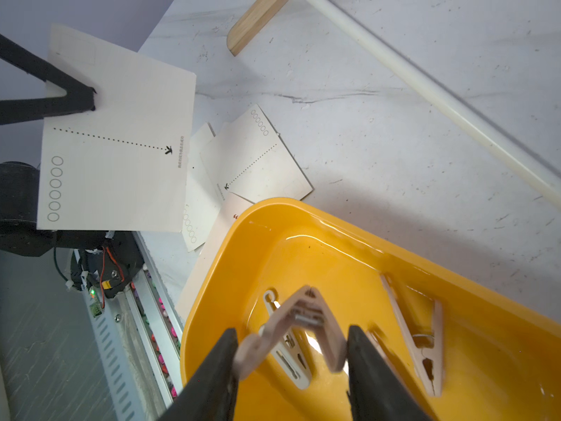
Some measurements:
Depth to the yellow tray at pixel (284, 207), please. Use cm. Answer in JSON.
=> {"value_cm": 18.3}
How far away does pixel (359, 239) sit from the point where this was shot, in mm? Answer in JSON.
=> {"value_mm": 150}
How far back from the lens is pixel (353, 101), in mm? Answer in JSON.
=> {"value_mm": 243}
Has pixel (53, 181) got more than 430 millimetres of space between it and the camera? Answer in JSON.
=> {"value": false}
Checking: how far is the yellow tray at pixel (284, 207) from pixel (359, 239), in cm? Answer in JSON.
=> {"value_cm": 6.2}
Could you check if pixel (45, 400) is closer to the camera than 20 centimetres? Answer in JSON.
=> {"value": false}
